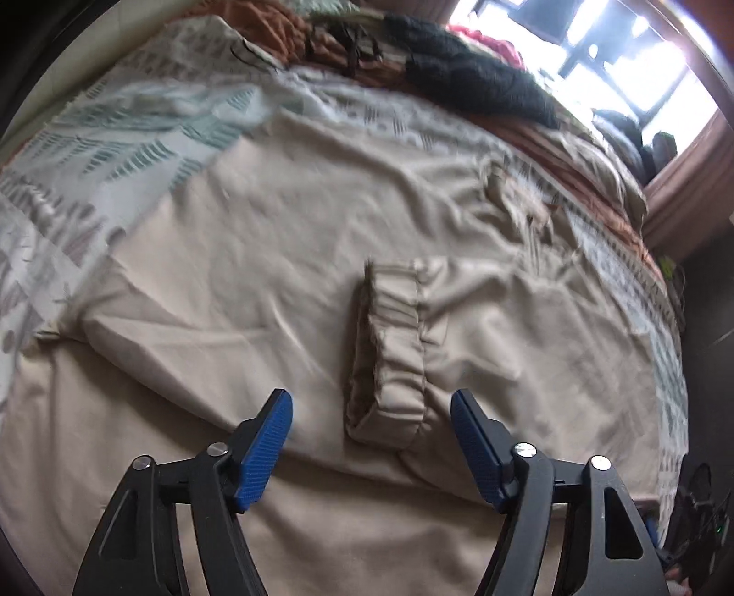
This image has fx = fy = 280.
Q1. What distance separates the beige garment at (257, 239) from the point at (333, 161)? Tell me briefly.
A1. About 0.113 metres, straight-line.

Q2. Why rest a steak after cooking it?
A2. To help it keep its juices.

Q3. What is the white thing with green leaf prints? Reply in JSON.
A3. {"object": "patterned bedding"}

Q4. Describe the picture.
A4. A gripper with two blue-padded fingers is held over beige fabric laid out on patterned bedding, with more cloth items and a bright window behind.

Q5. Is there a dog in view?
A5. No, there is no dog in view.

